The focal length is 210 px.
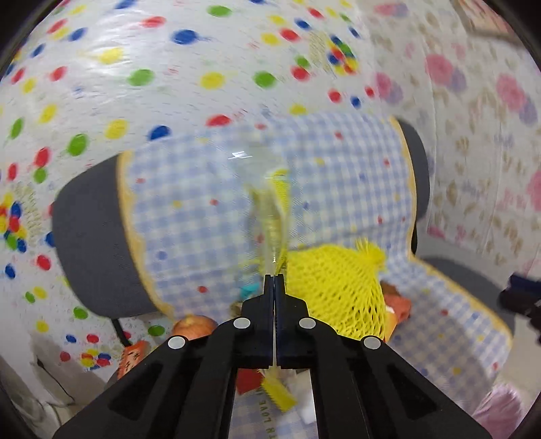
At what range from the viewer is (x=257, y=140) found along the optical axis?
0.990 ft

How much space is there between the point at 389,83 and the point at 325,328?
31.65 inches

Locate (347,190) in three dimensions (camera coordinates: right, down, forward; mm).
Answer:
(135, -71, 354)

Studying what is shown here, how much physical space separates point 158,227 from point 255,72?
15.12 inches

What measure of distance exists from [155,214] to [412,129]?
0.581m

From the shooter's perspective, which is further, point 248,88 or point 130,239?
point 248,88

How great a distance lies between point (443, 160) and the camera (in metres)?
0.466

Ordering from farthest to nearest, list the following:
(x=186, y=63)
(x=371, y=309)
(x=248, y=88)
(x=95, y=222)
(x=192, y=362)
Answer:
(x=248, y=88) → (x=186, y=63) → (x=95, y=222) → (x=371, y=309) → (x=192, y=362)

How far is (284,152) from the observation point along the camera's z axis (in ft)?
1.027

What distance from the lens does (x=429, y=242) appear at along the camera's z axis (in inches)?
23.90

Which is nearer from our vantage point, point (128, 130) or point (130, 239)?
point (130, 239)

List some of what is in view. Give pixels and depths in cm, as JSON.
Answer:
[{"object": "apple", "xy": [194, 326], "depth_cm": 30.3}]

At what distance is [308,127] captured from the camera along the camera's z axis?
13.00 inches

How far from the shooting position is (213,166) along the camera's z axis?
0.934 ft

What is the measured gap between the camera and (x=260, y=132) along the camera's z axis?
0.306m

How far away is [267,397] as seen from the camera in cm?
21.6

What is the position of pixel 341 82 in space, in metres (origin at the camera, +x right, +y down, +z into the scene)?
(0.202, -0.435, 0.477)

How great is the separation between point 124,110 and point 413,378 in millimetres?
487
